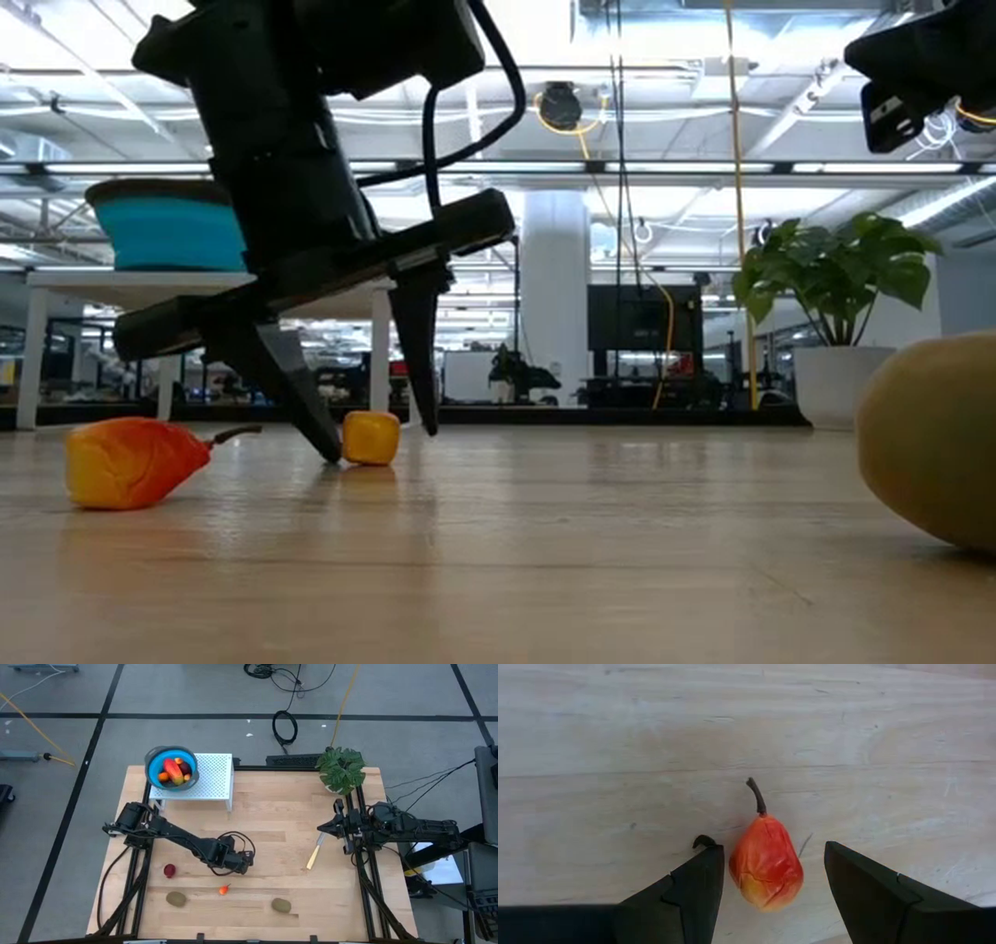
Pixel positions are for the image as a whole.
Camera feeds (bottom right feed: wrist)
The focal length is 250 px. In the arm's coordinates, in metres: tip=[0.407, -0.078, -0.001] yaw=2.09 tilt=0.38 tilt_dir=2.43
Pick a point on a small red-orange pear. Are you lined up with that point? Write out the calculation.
Small red-orange pear: pixel (766, 861)
Where the gripper would land: (772, 850)
Offset right in the image: about -0.009 m
Offset up in the image: about 0.003 m
Image right, in the arm's axes = (cos(yaw), sin(yaw)) = (cos(2.09), sin(2.09)) = (-0.496, 0.868)
Image up, in the arm's axes = (-sin(yaw), cos(yaw)) = (-0.868, -0.496)
Move = offset right * image right + offset up * image up = -0.009 * (-0.496, 0.868) + 0.003 * (-0.868, -0.496) = (0.002, -0.009) m
New position = tip + move = (0.407, -0.078) + (0.002, -0.009) = (0.409, -0.087) m
Length of the move = sqrt(0.002^2 + (-0.009)^2) = 0.009 m
Lined up (within 0.02 m)? 0.009 < 0.02, so yes
